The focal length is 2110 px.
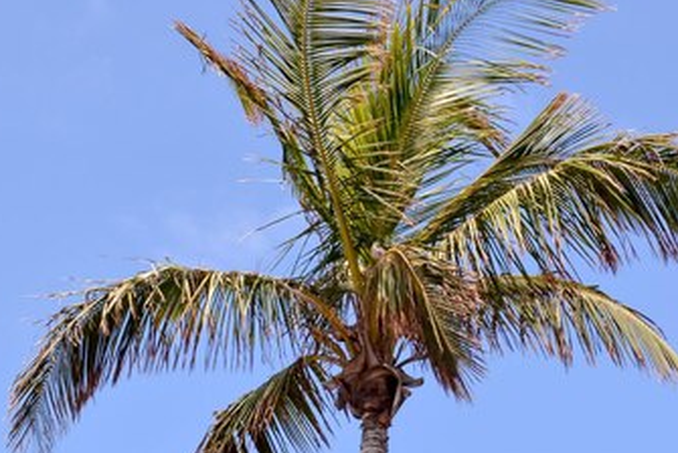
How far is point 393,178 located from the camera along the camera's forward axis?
52.5 ft

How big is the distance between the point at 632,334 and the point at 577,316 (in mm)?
428

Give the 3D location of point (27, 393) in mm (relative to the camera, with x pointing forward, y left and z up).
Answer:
(15852, 2335, -1251)

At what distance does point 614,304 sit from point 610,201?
0.82m

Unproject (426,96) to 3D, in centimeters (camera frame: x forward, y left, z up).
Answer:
(1626, -67, 101)

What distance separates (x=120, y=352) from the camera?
624 inches

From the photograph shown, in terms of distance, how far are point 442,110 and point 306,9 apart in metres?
1.30

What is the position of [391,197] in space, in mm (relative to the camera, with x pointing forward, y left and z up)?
(15869, -396, 221)

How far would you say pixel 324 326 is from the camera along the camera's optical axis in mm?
15761

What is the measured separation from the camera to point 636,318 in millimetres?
15805

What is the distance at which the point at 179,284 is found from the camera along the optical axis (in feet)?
51.1

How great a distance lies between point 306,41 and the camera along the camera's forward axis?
52.7ft

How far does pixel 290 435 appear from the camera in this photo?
53.0ft

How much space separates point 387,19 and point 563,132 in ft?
5.43

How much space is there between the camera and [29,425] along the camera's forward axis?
15940 mm

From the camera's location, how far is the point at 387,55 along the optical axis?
53.0 ft

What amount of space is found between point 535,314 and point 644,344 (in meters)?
0.84

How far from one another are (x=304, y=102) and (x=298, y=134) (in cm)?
25
